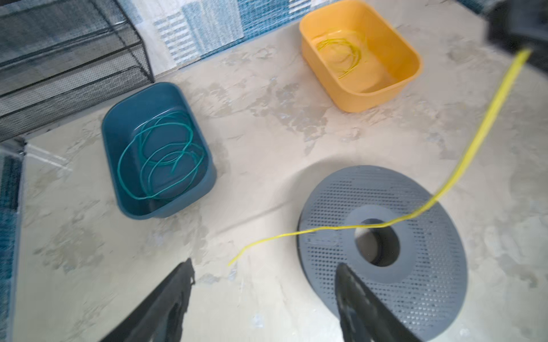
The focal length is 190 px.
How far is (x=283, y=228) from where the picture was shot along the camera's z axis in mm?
327

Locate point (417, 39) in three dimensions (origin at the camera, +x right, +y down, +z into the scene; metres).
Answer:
(0.369, -0.280, 0.457)

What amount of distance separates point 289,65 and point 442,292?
1.509 feet

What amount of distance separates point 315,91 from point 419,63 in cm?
18.7

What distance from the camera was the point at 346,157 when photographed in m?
0.363

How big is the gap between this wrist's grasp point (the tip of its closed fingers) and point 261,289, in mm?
241

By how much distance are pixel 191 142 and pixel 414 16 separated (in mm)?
625

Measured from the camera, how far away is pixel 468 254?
28.9 cm

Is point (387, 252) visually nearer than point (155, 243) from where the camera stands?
Yes

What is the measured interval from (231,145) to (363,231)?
282 millimetres

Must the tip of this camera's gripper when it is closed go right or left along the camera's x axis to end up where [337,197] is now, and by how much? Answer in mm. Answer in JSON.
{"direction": "right", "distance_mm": 107}

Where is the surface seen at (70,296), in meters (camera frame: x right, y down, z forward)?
(-0.322, 0.206, 0.320)

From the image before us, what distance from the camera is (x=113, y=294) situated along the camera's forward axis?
0.315 metres

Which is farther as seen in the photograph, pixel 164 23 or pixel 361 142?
pixel 164 23

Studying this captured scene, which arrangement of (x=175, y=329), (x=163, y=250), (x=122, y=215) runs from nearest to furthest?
(x=175, y=329), (x=163, y=250), (x=122, y=215)

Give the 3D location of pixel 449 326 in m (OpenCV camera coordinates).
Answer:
(0.203, 0.164, 0.209)

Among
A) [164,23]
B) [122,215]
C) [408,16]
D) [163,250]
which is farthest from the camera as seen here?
[408,16]

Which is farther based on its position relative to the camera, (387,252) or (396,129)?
(396,129)

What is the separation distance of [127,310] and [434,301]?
1.394 feet

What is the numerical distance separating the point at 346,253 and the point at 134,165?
0.407 meters

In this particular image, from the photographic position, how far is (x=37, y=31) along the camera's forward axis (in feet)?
1.159

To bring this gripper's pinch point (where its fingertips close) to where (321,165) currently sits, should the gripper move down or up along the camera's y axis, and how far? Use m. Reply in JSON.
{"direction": "up", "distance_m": 0.051}

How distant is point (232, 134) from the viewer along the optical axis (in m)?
0.407

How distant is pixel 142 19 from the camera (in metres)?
0.412

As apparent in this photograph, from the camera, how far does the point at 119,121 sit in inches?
15.46

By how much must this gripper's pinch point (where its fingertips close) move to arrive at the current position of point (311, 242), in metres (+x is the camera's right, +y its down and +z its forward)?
(0.065, 0.044, 0.159)

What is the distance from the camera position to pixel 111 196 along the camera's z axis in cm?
38.1
